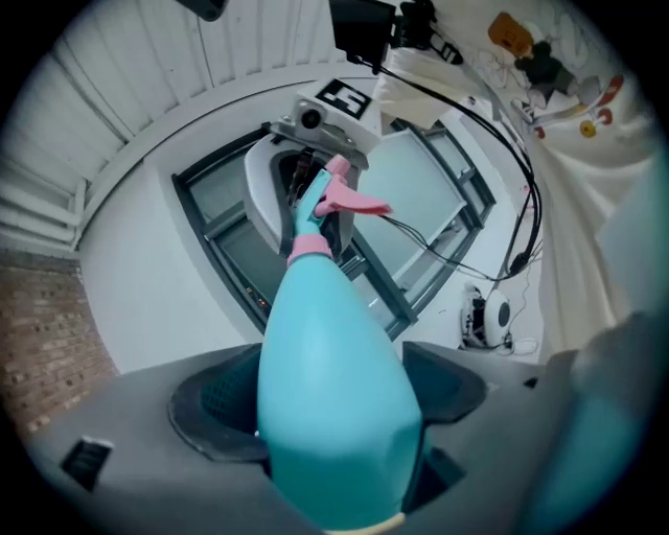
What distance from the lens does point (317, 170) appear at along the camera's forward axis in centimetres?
14.6

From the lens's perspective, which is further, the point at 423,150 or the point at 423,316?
the point at 423,150

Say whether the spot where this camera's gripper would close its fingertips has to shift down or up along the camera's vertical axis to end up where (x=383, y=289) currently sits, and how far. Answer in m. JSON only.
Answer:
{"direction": "down", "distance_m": 0.138}

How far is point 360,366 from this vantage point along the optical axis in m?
0.06

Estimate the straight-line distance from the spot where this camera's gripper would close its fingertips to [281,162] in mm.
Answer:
157

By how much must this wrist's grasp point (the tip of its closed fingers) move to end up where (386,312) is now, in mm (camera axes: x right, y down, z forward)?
(501, 388, 1344)

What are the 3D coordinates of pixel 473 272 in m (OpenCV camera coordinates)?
(1.424, 0.050, 1.311)

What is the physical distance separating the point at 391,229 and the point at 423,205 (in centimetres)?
55.9

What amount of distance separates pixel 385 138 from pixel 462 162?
147.5cm

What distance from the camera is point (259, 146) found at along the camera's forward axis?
11.2 centimetres

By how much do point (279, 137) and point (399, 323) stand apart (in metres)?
1.51

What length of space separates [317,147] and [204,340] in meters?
1.00

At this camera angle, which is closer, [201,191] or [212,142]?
[212,142]

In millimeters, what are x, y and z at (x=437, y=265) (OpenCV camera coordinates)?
(1200, -16, 1638)

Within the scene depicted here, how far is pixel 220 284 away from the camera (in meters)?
0.88

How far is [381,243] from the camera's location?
1.33m

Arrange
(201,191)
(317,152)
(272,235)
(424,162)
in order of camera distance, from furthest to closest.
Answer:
(424,162), (201,191), (317,152), (272,235)

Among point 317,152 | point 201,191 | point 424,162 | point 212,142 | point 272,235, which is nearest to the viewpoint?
point 272,235

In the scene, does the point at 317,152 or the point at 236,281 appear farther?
the point at 236,281

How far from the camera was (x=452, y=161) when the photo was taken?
1707 millimetres

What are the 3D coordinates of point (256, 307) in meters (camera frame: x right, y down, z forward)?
(-0.528, 0.279, 1.012)

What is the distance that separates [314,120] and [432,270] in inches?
76.64

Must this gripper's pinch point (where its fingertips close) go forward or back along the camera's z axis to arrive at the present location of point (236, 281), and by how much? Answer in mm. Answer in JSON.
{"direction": "forward", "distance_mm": 886}

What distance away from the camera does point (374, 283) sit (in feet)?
4.46

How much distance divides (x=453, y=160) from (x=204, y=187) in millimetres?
3103

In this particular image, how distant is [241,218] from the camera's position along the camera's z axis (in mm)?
1081

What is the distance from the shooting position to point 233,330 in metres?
0.71
